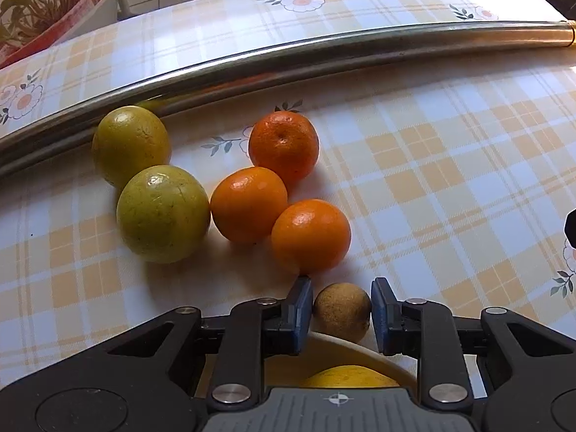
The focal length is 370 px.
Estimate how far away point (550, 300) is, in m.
0.191
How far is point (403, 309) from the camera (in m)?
0.112
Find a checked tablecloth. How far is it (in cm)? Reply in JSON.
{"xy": [470, 169], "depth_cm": 23.0}
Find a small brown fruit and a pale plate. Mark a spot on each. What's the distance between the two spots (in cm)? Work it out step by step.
Small brown fruit: pixel (341, 312), depth ≈ 14.2 cm
Pale plate: pixel (347, 343), depth ≈ 13.8 cm
Difference across the image ≈ 1.2 cm
Depth difference = 14.2 - 13.8 = 0.4 cm
Straight-line distance = √(difference across the image² + depth difference²) = √(1.2² + 0.4²) = 1.3 cm
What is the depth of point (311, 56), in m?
0.233
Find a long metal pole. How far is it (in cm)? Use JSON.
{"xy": [347, 50], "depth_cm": 24.0}
